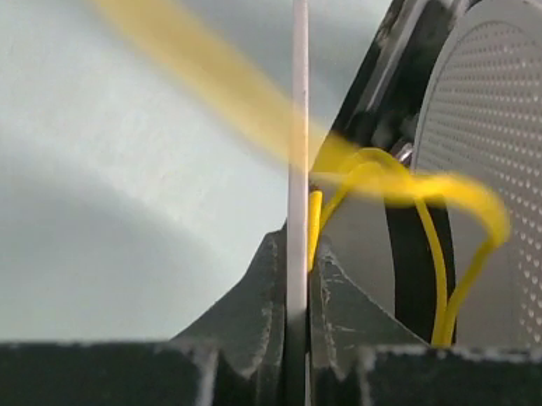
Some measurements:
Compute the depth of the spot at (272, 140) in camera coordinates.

Somewhere near 45.0 cm.

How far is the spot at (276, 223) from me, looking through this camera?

44.4 cm or so.

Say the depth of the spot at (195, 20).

Estimated at 42.7 cm.

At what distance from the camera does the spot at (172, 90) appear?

Close to 41.2 cm.

